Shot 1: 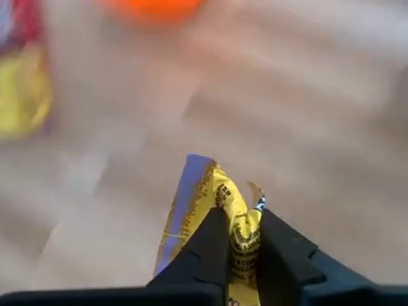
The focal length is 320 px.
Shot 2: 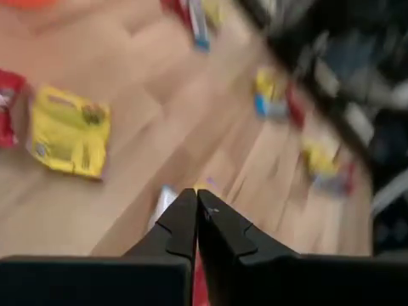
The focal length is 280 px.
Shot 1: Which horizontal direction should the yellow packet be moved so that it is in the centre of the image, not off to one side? Right
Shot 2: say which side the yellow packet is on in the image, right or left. Left
